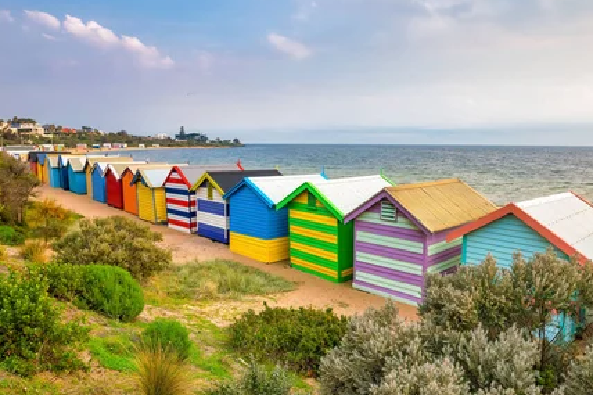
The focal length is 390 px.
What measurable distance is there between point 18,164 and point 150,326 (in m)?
19.4

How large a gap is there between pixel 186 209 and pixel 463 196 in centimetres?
1538

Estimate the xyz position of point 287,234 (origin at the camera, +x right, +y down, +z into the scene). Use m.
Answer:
(-0.33, 1.67, 17.85)

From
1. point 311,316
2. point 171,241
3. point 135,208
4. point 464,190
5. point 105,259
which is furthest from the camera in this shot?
point 135,208

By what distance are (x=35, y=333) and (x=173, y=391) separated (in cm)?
185

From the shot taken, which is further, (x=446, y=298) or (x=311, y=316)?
(x=311, y=316)

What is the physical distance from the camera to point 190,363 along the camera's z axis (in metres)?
6.90

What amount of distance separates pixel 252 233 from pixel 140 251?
6.00 metres

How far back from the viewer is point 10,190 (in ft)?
60.3

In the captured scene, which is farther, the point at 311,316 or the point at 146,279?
the point at 146,279

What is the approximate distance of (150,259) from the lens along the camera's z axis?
12.7 metres

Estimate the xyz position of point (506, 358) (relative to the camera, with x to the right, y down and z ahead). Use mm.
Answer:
(1856, 1419, 3333)

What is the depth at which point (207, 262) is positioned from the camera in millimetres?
16420

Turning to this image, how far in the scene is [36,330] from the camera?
5237 mm

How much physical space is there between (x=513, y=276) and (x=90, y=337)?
6.47 metres

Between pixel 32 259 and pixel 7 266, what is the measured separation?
2.60m

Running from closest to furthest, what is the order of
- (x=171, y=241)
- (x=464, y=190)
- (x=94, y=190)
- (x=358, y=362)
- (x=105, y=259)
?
(x=358, y=362)
(x=105, y=259)
(x=464, y=190)
(x=171, y=241)
(x=94, y=190)

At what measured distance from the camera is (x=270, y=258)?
17416 millimetres

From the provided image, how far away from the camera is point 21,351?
509 cm

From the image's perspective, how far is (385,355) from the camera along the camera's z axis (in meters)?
3.83

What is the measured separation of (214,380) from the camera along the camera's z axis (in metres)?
6.29

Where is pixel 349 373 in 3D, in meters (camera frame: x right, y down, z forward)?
(0.54, 1.73, 3.90)

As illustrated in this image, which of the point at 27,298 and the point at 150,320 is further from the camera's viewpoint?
the point at 150,320
